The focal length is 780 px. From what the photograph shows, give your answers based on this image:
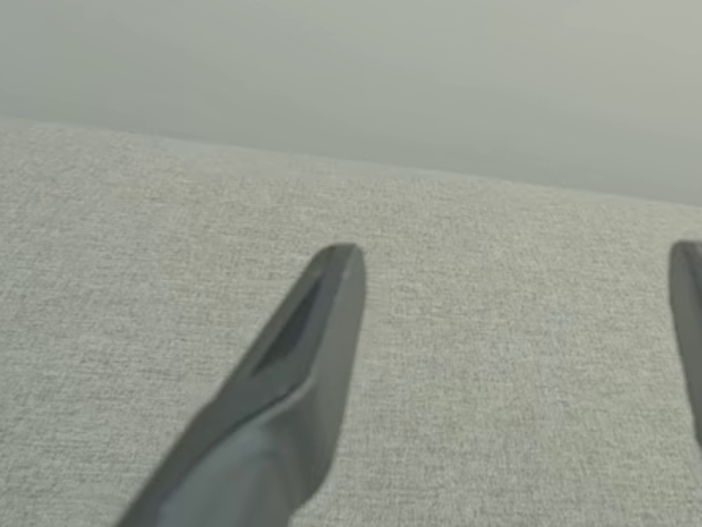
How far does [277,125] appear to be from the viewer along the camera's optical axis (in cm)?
70.5

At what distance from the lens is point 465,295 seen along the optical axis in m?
0.344

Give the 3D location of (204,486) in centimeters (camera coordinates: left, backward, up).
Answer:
(1.3, -7.4, -2.0)

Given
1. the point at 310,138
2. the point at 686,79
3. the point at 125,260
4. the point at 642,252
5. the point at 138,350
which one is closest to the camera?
the point at 138,350

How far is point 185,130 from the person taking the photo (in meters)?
0.716

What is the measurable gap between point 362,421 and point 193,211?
0.152 meters

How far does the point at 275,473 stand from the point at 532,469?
20.5 centimetres

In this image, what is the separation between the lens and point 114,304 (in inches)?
12.50

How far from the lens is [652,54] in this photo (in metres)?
0.622

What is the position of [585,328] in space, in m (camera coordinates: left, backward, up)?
(-0.103, -0.333, -0.029)

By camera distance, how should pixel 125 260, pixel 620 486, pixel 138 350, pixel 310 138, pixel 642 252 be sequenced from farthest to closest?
pixel 310 138, pixel 642 252, pixel 125 260, pixel 138 350, pixel 620 486

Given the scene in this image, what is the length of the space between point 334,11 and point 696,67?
1.026 ft

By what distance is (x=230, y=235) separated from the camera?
36.6 cm

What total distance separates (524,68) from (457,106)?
0.068 m

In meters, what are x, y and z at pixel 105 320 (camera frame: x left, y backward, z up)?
(0.090, -0.309, -0.021)

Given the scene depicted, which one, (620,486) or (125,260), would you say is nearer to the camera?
(620,486)

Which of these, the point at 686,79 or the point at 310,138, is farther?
the point at 310,138

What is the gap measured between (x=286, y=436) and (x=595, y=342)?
0.267 metres

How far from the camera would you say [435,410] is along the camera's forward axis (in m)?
0.284

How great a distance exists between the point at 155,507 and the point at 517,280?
0.301 m

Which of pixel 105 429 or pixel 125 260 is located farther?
pixel 125 260

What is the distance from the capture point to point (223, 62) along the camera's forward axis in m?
0.674

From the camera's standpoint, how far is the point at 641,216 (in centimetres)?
44.9
